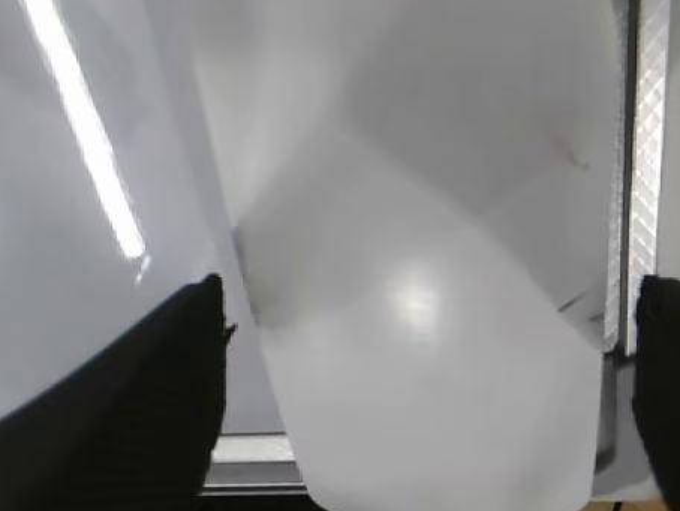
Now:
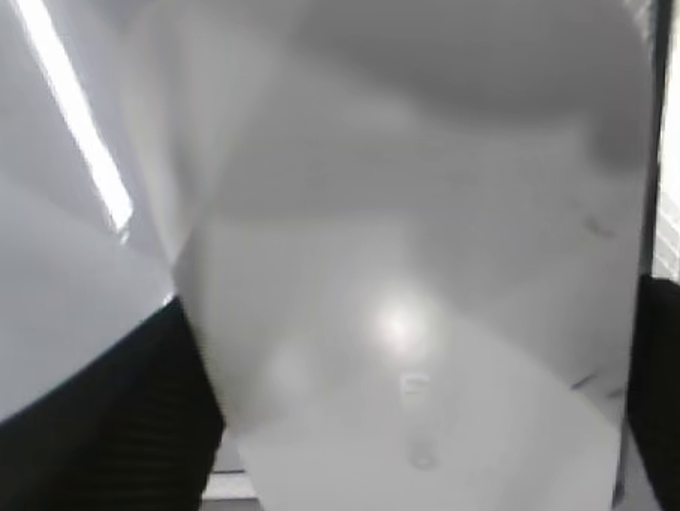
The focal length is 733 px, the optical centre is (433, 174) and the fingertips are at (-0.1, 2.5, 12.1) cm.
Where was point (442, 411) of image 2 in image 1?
[447, 330]
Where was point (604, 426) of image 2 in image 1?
[586, 348]
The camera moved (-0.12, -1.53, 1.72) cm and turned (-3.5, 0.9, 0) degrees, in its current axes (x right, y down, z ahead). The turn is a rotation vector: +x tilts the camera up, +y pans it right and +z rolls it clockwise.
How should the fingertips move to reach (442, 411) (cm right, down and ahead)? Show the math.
Match in image 1: (447, 330)
Lens distortion: small
With the camera's turn undone = (447, 330) rotated by (3.5, -0.9, 0) degrees = (435, 284)
Disparity in y = 284 - 411 = -127 px
Pixels from centre = 284 - 174 = 110 px
Depth = (focal length * move down - pixels from centre * move ahead) / disparity = (733 * (-1.53) - 110 * 1.72) / (-127) = (-1121.49 - 189.2) / (-127) = -1310.69 / (-127) = 10.3 cm
Right of the camera = (x - centre x) * depth / focal length = (442 - 433) * 10.3 / 733 = 0.1 cm
Down from the camera = (y - centre y) * depth / focal length = (411 - 174) * 10.3 / 733 = 3.3 cm
Offset = (right, down, depth) - fingertips = (0.1, 3.3, 10.3) - (-0.1, 2.5, 12.1) = (0.2, 0.8, -1.8) cm
Would the fingertips close on that exact spot? yes
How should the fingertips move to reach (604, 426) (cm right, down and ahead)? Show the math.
Match in image 1: (586, 348)
Lens distortion: small
With the camera's turn undone = (586, 348) rotated by (3.5, -0.9, 0) degrees = (572, 301)
Disparity in y = 301 - 426 = -125 px
Pixels from centre = 301 - 174 = 127 px
Depth = (focal length * move down - pixels from centre * move ahead) / disparity = (733 * (-1.53) - 127 * 1.72) / (-125) = (-1121.49 - 218.44) / (-125) = -1339.93 / (-125) = 10.7 cm
Right of the camera = (x - centre x) * depth / focal length = (604 - 433) * 10.7 / 733 = 2.5 cm
Down from the camera = (y - centre y) * depth / focal length = (426 - 174) * 10.7 / 733 = 3.7 cm
Offset = (right, down, depth) - fingertips = (2.5, 3.7, 10.7) - (-0.1, 2.5, 12.1) = (2.6, 1.2, -1.4) cm
Would the fingertips close on that exact spot? maybe
